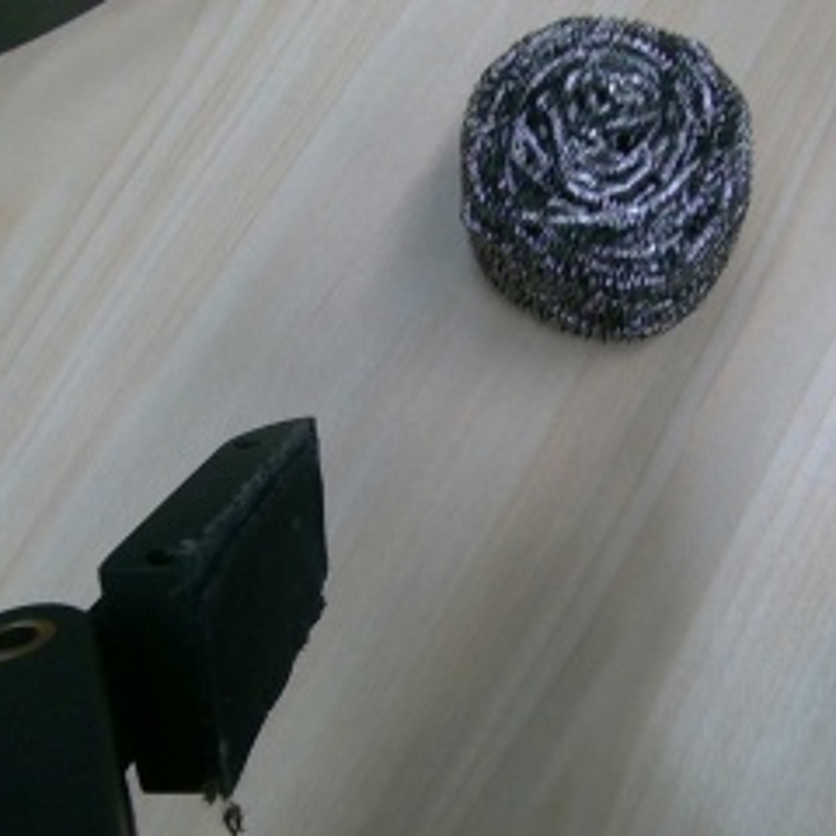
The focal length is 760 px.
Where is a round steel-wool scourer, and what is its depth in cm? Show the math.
Position in the image: (607, 168)
Opposite edges: (465, 179), (750, 179)
Span in the image = 750 - 465 = 285 px
Actual span ≈ 5.2 cm
Depth = focal length × actual span / span in the image = 760 × 5.2 / 285 = 13.9 cm
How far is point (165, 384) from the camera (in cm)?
16.7
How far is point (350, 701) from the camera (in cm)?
15.6
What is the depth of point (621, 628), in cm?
15.8
